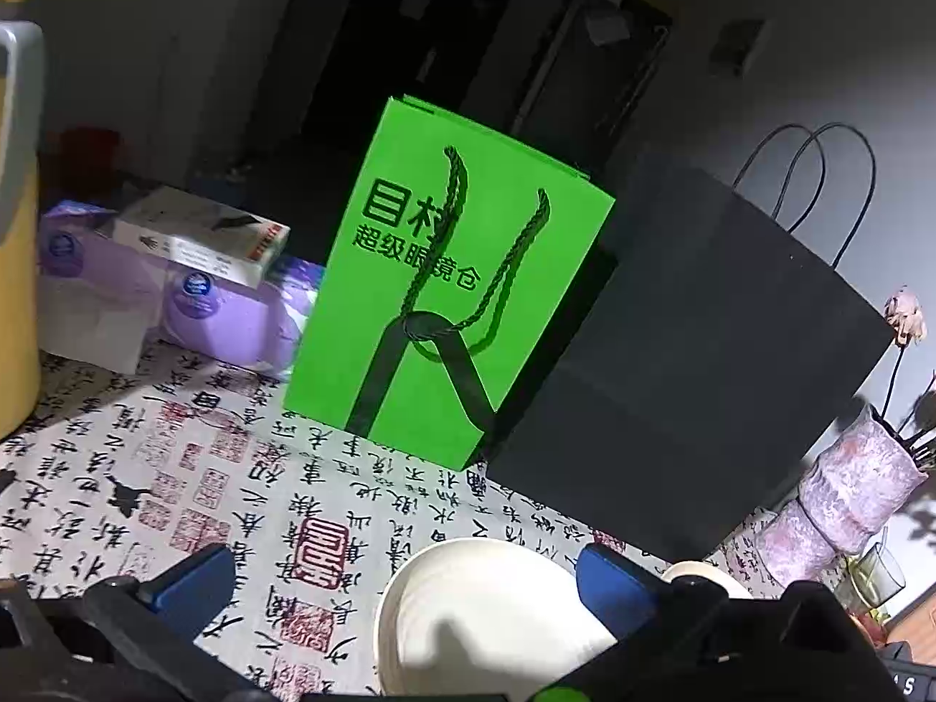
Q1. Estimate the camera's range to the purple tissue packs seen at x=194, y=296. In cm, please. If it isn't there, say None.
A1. 43.6 cm

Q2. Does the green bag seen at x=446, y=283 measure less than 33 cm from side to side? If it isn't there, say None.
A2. Yes

